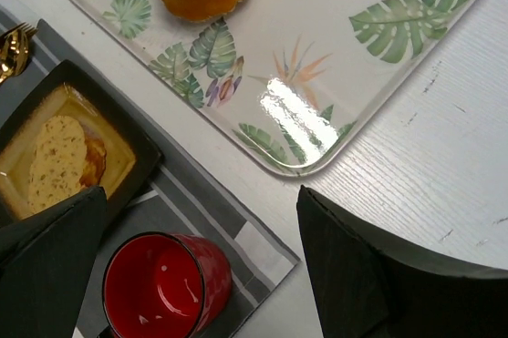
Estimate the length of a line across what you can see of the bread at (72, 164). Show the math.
Actual size ≈ 8.7 cm
Endpoints: (31, 164), (105, 164)
Size in pixels = 105 - 31 = 74 px
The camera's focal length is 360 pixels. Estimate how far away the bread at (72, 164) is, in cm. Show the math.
Depth = focal length * actual size / size in pixels = 360 * 8.7 / 74 = 42.3 cm
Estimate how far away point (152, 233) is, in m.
0.280
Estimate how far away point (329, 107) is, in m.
0.340
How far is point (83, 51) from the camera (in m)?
0.456
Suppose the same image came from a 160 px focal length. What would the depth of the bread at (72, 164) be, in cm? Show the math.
Depth = focal length * actual size / size in pixels = 160 * 8.7 / 74 = 18.8 cm
